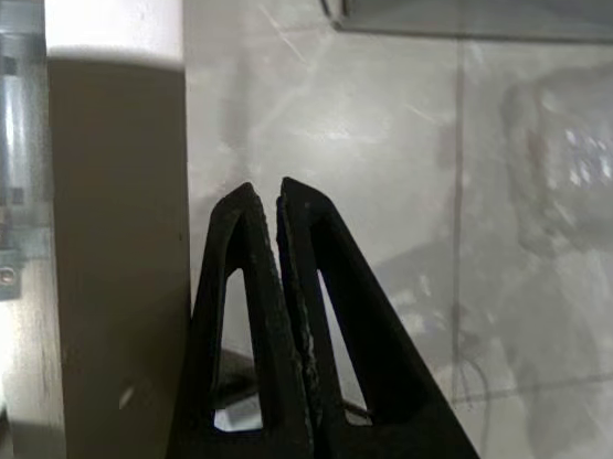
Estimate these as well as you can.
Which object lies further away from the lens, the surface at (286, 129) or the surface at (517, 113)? The surface at (517, 113).
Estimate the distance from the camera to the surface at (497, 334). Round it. 46 inches.
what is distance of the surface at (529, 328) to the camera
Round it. 47 inches.
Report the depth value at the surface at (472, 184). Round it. 44 inches.
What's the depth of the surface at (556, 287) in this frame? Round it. 48 inches.
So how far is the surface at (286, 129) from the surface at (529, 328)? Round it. 21 inches.
